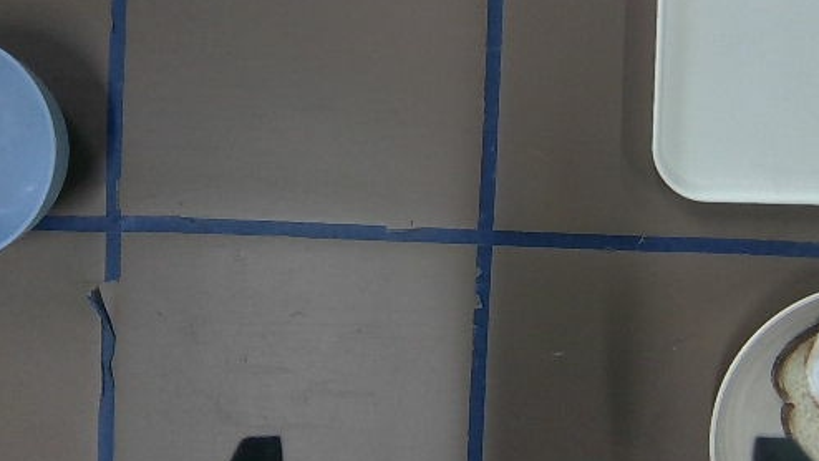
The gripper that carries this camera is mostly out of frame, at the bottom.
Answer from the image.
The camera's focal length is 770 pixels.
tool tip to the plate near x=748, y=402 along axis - 12.7 inches
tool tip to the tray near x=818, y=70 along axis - 13.6 inches
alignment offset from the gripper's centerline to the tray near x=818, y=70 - 8.8 inches to the right, 3.6 inches up
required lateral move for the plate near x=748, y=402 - right
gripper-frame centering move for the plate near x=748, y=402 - 7.0 inches to the right, 4.7 inches down
